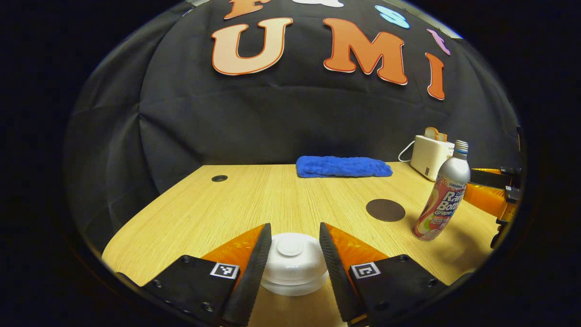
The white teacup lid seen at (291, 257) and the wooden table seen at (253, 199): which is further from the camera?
My answer is the wooden table.

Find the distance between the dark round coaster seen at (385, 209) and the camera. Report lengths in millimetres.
Roughly 290mm.

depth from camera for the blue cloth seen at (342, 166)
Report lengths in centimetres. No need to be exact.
52cm from the camera.

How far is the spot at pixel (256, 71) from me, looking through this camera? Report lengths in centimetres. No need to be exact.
That's 48cm.

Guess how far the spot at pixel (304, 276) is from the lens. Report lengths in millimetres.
I'd say 110mm.

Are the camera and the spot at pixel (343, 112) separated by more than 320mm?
Yes

